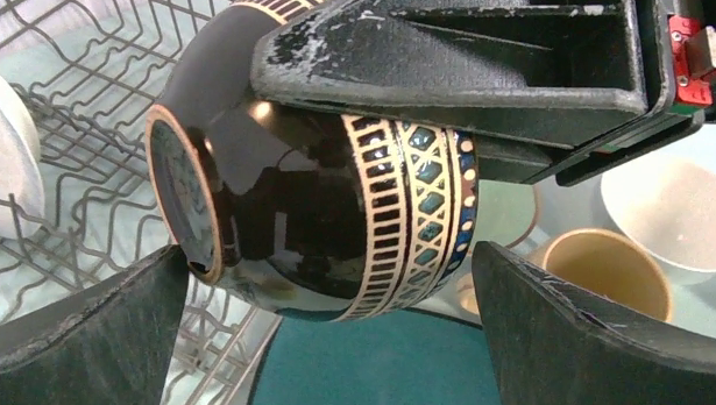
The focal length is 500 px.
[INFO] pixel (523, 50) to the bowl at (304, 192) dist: 6.1 cm
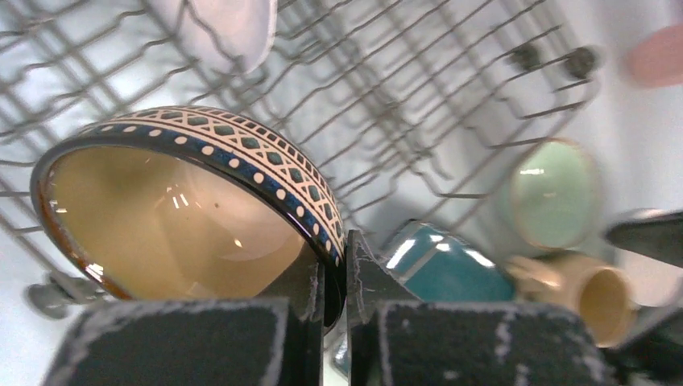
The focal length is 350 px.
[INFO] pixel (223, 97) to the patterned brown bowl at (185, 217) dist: 19.7 cm
